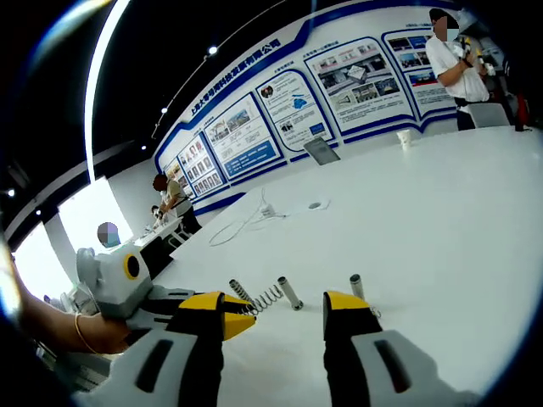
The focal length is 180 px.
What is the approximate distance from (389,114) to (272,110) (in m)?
1.483

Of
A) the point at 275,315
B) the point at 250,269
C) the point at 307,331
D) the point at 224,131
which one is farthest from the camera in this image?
the point at 224,131

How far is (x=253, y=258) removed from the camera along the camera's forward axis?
41.1 centimetres

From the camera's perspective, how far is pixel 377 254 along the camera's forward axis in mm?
238

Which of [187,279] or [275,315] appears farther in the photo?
[187,279]

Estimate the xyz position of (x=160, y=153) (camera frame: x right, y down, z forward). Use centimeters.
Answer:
(-290.7, -144.7, 370.8)

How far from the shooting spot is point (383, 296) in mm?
171

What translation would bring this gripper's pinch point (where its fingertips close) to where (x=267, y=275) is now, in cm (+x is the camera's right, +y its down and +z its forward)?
(-1.8, 6.3, 20.0)

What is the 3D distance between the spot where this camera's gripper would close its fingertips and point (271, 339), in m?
0.123

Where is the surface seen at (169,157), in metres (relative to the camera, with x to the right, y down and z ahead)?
(-2.520, -1.254, 3.591)

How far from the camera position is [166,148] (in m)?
3.501

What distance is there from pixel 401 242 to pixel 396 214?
0.087 meters

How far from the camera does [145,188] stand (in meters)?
3.866

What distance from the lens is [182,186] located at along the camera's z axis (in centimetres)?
387.1

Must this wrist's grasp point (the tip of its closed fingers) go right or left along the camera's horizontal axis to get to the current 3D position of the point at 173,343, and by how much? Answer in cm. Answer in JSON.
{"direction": "left", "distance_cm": 4.7}

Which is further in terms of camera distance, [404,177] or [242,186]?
[242,186]

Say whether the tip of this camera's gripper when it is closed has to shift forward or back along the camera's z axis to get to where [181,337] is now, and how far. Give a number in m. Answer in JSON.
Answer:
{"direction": "back", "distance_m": 0.069}

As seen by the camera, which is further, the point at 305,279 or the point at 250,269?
the point at 250,269

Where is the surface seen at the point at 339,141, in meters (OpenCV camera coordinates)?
(0.787, -0.833, 1.950)

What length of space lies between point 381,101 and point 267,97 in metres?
1.437

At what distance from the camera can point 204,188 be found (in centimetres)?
353.4

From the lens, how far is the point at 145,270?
6.05 inches

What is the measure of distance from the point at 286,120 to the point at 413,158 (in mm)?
1910

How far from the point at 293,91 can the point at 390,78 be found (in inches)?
48.01

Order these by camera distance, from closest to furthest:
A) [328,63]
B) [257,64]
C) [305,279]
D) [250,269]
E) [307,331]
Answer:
[307,331] < [305,279] < [250,269] < [328,63] < [257,64]

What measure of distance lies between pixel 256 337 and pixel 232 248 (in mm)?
339

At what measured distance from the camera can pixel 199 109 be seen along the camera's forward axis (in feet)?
8.464
